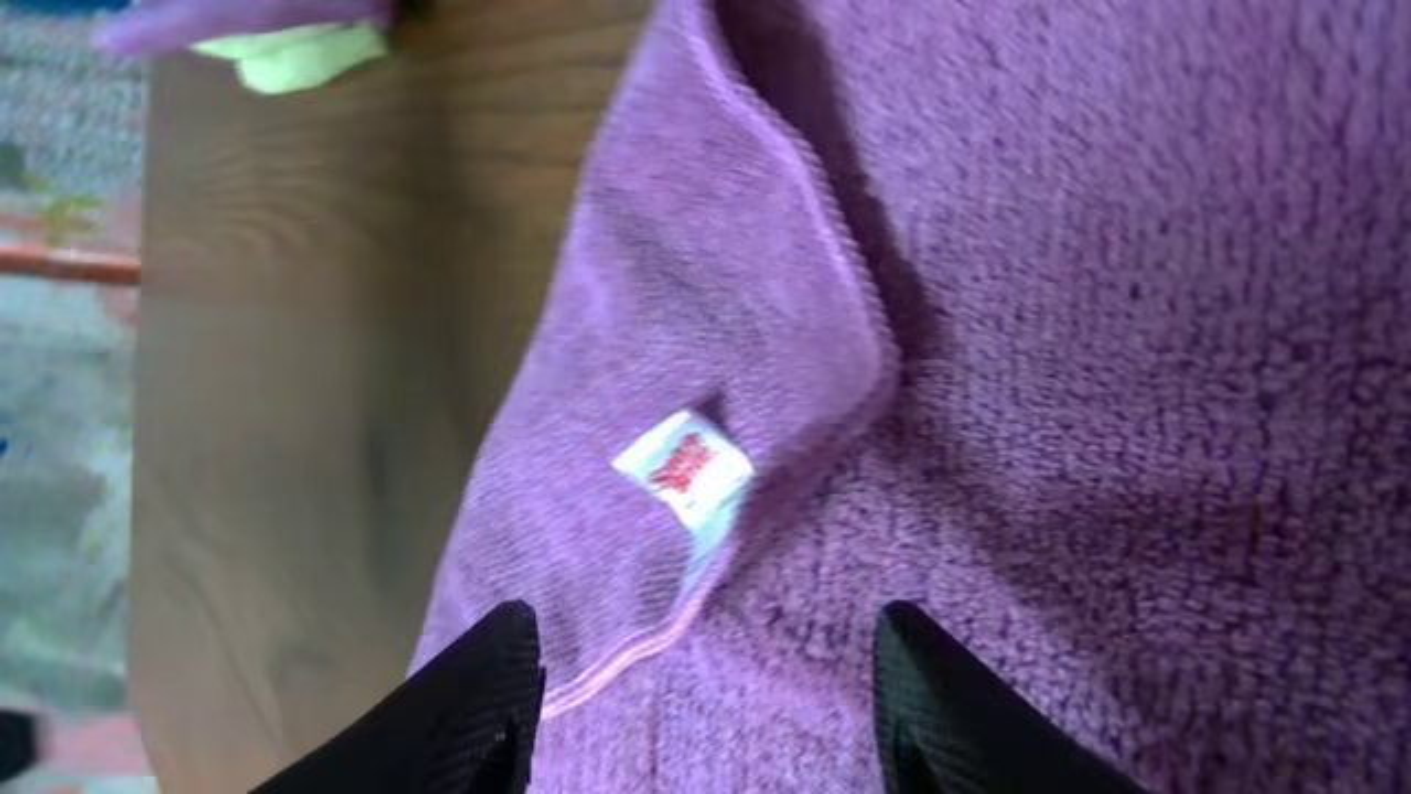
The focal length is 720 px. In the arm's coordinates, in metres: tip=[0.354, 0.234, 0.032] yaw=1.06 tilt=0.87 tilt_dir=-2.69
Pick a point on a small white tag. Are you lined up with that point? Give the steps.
Small white tag: at (684, 462)
Where the gripper would land if lowered straight down: (862, 601)
Error right in the picture ≈ -0.034 m
Error up in the picture ≈ 0.022 m
Picture right, in the arm's axes = (cos(yaw), sin(yaw)) = (cos(1.06), sin(1.06)) = (0.489, 0.872)
Picture up, in the arm's axes = (-sin(yaw), cos(yaw)) = (-0.872, 0.489)
Move = error right × picture right + error up × picture up = -0.034 × (0.489, 0.872) + 0.022 × (-0.872, 0.489) = (-0.036, -0.019) m
Goal = tip + move = (0.354, 0.234) + (-0.036, -0.019) = (0.318, 0.215) m
Length of the move = √((-0.036)² + (-0.019)²) = 0.041 m
Lined up (within 0.02 m)? 0.041 ≥ 0.02, so no
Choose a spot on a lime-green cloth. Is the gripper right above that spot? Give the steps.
Lime-green cloth: at (292, 58)
Where the gripper would land if lowered straight down: (862, 601)
Error right in the picture ≈ -0.267 m
Error up in the picture ≈ 0.183 m
Picture right, in the arm's axes = (cos(yaw), sin(yaw)) = (cos(1.06), sin(1.06)) = (0.489, 0.872)
Picture up, in the arm's axes = (-sin(yaw), cos(yaw)) = (-0.872, 0.489)
Move = error right × picture right + error up × picture up = -0.267 × (0.489, 0.872) + 0.183 × (-0.872, 0.489) = (-0.290, -0.143) m
Goal = tip + move = (0.354, 0.234) + (-0.290, -0.143) = (0.064, 0.091) m
Length of the move = √((-0.290)² + (-0.143)²) = 0.323 m
Lined up (within 0.02 m)? 0.323 ≥ 0.02, so no
